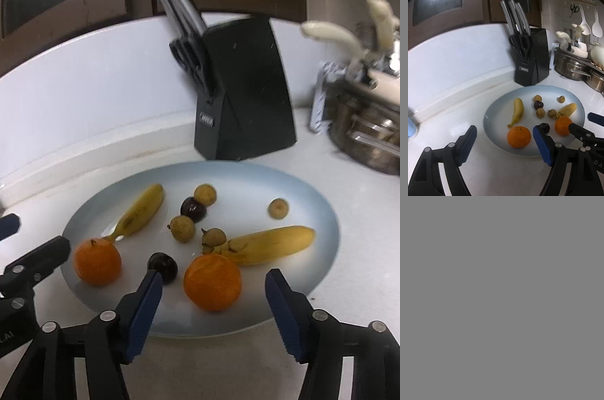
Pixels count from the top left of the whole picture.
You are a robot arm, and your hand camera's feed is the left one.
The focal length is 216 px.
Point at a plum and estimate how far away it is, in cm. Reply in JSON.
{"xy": [163, 267], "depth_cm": 17.8}
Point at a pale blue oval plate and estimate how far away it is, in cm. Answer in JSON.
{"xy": [315, 200], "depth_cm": 23.1}
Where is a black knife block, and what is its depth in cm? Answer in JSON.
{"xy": [241, 95], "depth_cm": 25.3}
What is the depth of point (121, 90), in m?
0.286
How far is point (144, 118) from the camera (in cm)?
33.6
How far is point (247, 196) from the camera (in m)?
0.267
